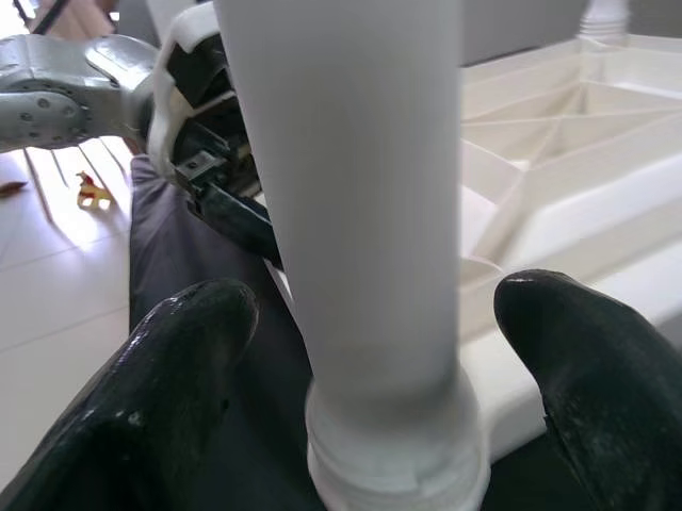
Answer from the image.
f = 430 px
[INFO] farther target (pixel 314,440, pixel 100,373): pixel 314,440
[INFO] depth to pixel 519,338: 91 mm
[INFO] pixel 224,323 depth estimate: 84 mm
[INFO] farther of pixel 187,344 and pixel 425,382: pixel 425,382
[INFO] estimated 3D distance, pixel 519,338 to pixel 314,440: 55 mm
